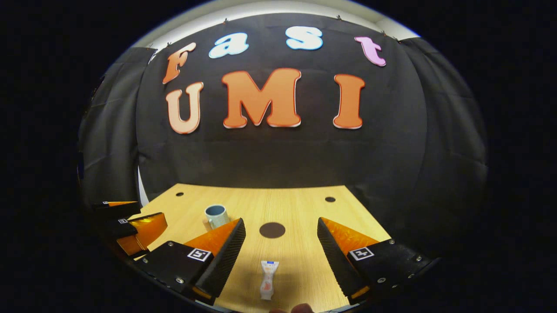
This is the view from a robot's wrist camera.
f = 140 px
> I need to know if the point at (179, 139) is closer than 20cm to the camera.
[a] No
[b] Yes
a
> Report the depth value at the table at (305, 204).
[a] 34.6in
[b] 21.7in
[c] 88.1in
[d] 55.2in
b
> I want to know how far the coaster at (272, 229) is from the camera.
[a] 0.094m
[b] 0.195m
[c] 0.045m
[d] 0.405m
d
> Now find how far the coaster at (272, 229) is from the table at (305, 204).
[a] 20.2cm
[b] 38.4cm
a
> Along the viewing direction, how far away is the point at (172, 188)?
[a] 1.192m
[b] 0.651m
b
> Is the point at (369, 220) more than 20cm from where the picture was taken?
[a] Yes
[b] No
a
